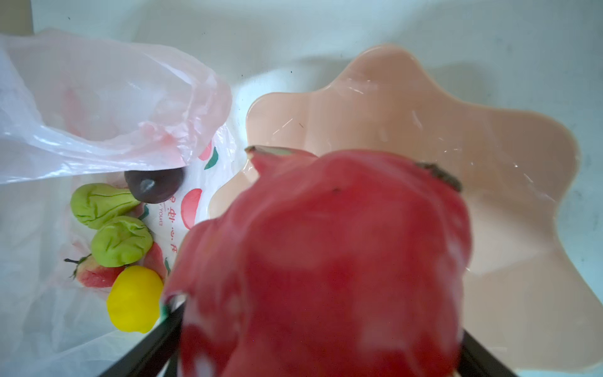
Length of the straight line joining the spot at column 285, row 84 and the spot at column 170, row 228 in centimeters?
24.9 cm
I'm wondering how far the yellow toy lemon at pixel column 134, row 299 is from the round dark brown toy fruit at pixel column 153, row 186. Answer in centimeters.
15.9 cm
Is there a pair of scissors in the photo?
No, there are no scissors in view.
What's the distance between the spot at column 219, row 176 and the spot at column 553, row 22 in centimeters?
32.0 cm
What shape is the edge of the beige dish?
The dish has a wavy, scalloped edge, like a flower.
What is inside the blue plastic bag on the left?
The bag is clear and whitish, not blue; it holds toy fruits and vegetables.
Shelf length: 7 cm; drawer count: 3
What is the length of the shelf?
7 cm
